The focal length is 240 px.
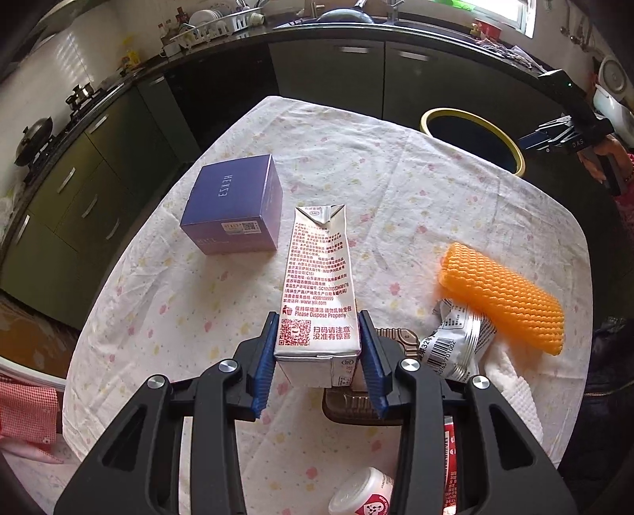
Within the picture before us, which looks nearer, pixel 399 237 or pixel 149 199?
pixel 399 237

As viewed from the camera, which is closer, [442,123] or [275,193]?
[275,193]

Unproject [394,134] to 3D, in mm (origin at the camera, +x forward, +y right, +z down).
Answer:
(293, 112, -177)

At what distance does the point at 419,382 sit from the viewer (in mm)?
66

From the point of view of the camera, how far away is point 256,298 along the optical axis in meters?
0.21

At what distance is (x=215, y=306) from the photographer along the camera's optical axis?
0.21 m

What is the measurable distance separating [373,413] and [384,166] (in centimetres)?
25.4

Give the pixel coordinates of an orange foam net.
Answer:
(503,297)

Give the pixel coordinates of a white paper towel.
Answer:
(511, 392)

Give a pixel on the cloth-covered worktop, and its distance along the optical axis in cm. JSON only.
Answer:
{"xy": [396, 178], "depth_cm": 25.6}

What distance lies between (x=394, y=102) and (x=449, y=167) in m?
0.62

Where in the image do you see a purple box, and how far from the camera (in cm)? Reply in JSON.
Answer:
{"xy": [234, 210], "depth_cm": 18.6}

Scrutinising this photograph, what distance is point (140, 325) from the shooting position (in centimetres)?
20.3

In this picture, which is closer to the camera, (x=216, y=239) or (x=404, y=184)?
(x=216, y=239)

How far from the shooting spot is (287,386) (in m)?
0.17

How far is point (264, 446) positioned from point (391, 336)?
0.434 feet

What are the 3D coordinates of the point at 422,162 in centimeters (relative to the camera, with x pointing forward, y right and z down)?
(26.7, 13.6, -12.4)

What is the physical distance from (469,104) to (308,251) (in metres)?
0.85

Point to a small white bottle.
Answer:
[361,495]

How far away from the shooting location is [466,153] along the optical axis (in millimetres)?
268

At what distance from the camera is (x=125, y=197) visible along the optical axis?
42.03 inches

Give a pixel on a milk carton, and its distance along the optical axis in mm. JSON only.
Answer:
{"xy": [317, 285], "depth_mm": 123}

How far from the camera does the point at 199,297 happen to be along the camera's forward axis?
0.21 meters
